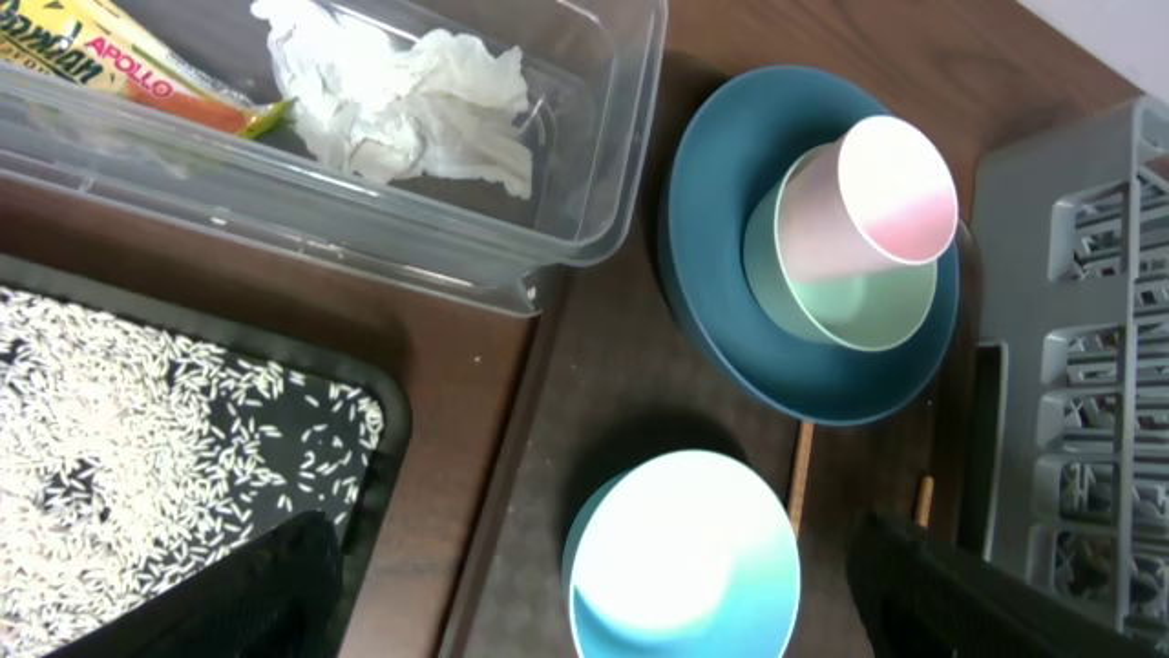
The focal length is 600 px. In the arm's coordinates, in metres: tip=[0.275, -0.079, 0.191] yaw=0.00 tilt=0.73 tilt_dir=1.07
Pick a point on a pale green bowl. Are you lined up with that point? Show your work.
Pale green bowl: at (863, 311)
Going straight down, the gripper lands at: (418, 466)
Gap right in the image ≈ 0.241 m
Gap up in the image ≈ 0.086 m
Image right, in the arm's axes = (cos(yaw), sin(yaw)) = (cos(0.00), sin(0.00)) = (1.000, 0.000)
Image up, in the arm's axes = (-sin(yaw), cos(yaw)) = (0.000, 1.000)
Move = gap right × image right + gap up × image up = 0.241 × (1.000, 0.000) + 0.086 × (0.000, 1.000) = (0.241, 0.086) m
New position = tip + move = (0.275, -0.079) + (0.241, 0.086) = (0.516, 0.007) m
Length of the move = √(0.241² + 0.086²) = 0.256 m
Lined up (within 0.02 m)? 0.256 ≥ 0.02, so no
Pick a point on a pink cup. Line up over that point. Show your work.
Pink cup: at (870, 198)
Going straight down, the gripper lands at: (418, 466)
Gap right in the image ≈ 0.209 m
Gap up in the image ≈ 0.136 m
Image right, in the arm's axes = (cos(yaw), sin(yaw)) = (cos(0.00), sin(0.00)) = (1.000, 0.000)
Image up, in the arm's axes = (-sin(yaw), cos(yaw)) = (0.000, 1.000)
Move = gap right × image right + gap up × image up = 0.209 × (1.000, 0.000) + 0.136 × (0.000, 1.000) = (0.209, 0.136) m
New position = tip + move = (0.275, -0.079) + (0.209, 0.136) = (0.484, 0.057) m
Length of the move = √(0.209² + 0.136²) = 0.249 m
Lined up already (within 0.02 m)? 0.249 ≥ 0.02, so no
